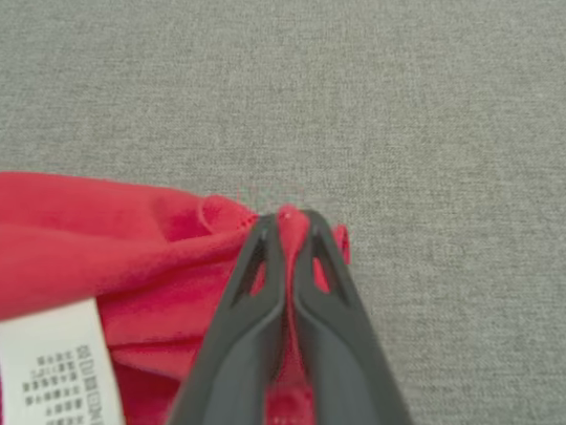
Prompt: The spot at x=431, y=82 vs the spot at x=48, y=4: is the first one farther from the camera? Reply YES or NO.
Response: NO

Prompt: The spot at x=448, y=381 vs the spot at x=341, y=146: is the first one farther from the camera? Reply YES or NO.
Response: NO

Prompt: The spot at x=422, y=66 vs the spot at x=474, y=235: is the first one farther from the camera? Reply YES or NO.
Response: YES

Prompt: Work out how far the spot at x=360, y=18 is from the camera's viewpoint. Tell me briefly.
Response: The distance from the camera to the spot at x=360, y=18 is 24.0 centimeters.

